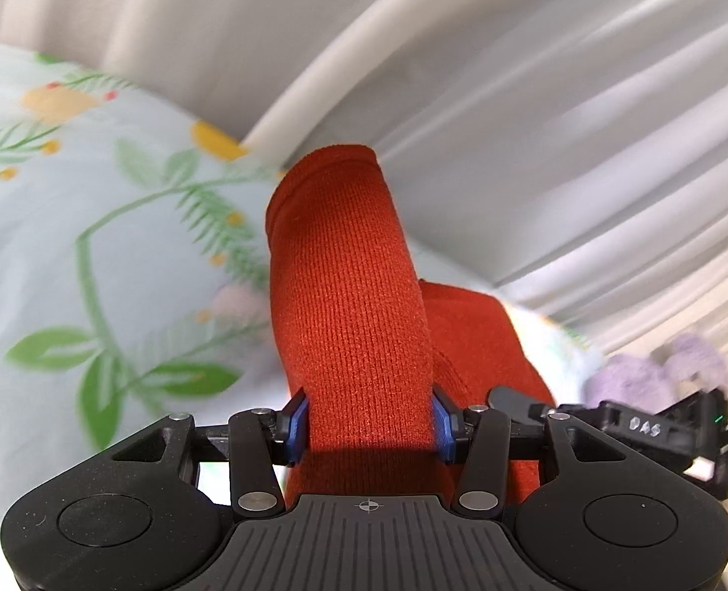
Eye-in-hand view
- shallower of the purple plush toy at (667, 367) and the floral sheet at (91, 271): the floral sheet
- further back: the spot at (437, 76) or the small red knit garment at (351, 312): the spot at (437, 76)
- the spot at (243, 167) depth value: 31.9 cm
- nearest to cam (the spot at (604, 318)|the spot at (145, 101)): the spot at (145, 101)
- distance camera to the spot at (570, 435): 8.4 cm
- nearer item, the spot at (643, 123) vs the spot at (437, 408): the spot at (437, 408)
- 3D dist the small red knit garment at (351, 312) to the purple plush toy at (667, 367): 71.0 cm
